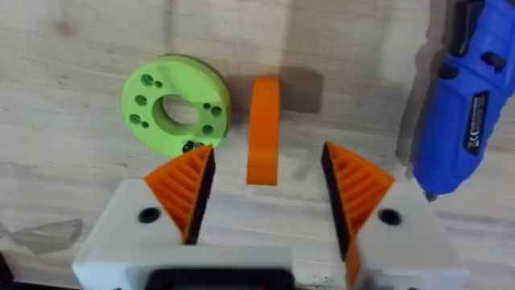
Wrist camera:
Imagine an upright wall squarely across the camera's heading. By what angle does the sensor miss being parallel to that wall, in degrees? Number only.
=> 57
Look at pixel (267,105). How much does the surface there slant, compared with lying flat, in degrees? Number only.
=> 75
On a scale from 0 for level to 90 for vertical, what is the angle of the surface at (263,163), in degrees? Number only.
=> 29
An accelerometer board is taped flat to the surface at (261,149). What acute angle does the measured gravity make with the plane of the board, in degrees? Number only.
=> 36
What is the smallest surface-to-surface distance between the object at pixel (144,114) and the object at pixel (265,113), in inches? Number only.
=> 0.9
